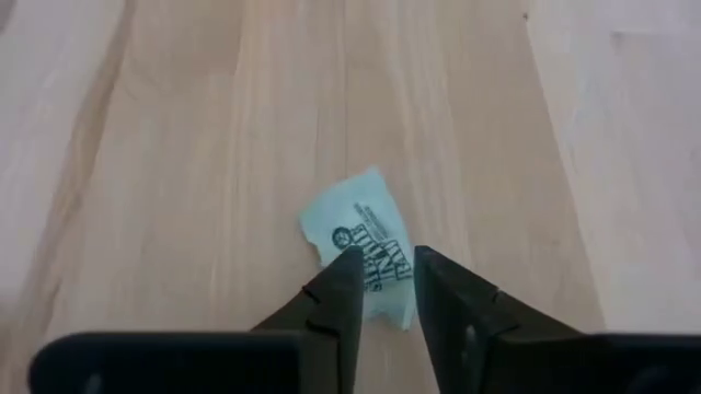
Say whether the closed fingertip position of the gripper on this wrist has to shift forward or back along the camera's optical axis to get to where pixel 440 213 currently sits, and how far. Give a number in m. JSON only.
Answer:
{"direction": "forward", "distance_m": 0.027}

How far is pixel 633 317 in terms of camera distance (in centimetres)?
13.1

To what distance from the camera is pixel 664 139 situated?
0.536 feet

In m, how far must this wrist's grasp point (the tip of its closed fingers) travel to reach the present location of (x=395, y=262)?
0.013

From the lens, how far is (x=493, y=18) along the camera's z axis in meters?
0.179

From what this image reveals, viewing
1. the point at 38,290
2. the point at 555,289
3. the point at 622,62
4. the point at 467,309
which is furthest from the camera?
the point at 622,62

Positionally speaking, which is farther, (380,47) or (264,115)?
(380,47)

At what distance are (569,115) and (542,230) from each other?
61 millimetres

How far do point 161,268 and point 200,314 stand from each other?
2.1cm

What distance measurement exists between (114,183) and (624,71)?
23.4 cm

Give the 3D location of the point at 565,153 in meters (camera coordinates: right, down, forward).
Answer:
(0.092, -0.021, 0.154)

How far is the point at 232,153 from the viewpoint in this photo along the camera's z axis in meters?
0.135

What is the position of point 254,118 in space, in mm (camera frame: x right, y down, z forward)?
(-39, -33, 142)

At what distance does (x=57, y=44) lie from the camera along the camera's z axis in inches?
5.65

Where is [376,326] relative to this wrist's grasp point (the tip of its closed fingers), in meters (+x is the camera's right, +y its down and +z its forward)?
(-0.003, 0.023, 0.009)

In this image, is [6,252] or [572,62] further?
[572,62]

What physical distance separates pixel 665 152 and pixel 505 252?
98 mm

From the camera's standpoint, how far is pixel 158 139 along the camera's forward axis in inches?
5.25

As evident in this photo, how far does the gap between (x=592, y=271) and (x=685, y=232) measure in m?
0.050

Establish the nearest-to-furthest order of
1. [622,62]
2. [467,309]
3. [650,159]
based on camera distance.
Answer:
1. [467,309]
2. [650,159]
3. [622,62]

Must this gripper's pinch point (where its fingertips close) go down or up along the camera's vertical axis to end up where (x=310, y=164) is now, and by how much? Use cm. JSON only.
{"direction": "up", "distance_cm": 3.3}

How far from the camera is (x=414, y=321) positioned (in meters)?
0.120

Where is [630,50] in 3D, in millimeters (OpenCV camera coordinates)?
(143, -78, 183)

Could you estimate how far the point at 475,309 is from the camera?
67 millimetres

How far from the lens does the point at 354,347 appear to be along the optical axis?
80 millimetres

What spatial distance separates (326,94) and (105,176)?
8.9 centimetres

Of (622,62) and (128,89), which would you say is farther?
(622,62)
